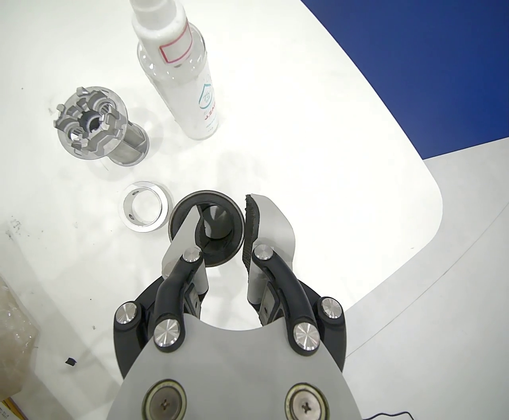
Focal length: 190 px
**Question:** What would you say the width of the squat metal fitting seen at (92, 124) is in centimetres?
**Answer:** 5.4 cm.

